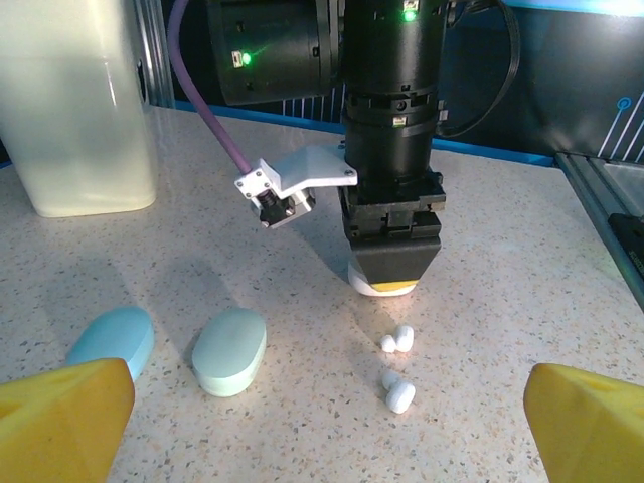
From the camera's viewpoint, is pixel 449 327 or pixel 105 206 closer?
pixel 449 327

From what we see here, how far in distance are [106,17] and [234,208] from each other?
0.203 m

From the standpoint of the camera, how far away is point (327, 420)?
236mm

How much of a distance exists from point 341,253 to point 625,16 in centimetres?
52.0

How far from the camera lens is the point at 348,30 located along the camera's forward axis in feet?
0.684

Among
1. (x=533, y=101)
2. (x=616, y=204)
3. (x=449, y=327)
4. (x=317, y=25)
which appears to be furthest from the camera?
(x=533, y=101)

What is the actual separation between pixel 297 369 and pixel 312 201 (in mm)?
114

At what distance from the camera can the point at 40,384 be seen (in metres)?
0.072

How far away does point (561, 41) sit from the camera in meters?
0.556

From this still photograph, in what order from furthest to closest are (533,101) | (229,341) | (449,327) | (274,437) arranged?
(533,101) → (449,327) → (229,341) → (274,437)

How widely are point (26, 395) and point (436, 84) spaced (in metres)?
0.226

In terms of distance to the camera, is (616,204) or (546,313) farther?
(616,204)

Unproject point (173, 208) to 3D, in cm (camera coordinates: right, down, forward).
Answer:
(-16.1, -3.5, 42.3)

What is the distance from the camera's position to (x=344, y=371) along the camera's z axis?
0.265 m

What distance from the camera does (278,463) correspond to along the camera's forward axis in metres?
0.214

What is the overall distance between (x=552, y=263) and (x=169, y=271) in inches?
14.23

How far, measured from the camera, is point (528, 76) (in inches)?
23.25

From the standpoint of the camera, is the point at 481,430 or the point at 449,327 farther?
the point at 449,327

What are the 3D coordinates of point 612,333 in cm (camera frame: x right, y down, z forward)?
(23.1, 7.4, 30.8)

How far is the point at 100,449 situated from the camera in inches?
3.09

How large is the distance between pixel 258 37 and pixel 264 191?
0.092 meters

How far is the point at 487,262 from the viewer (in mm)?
377

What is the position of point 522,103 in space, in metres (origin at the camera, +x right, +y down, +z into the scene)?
(0.316, -0.217, 0.612)
